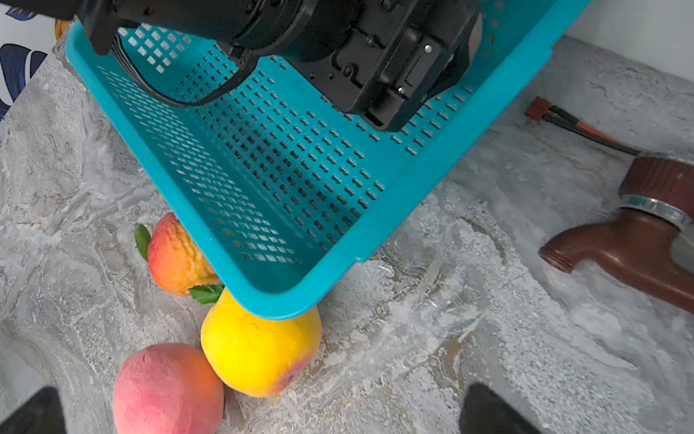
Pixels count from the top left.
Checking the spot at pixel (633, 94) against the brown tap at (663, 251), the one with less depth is the brown tap at (663, 251).
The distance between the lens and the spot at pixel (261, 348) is 251 millimetres.
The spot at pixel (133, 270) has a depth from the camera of 369 millimetres.
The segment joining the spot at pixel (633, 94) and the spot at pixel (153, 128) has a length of 349 millimetres.
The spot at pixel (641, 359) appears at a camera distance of 273 millimetres.
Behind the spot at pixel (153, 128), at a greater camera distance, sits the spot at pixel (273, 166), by 52 millimetres.
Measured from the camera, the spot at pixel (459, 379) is 288 millimetres away.
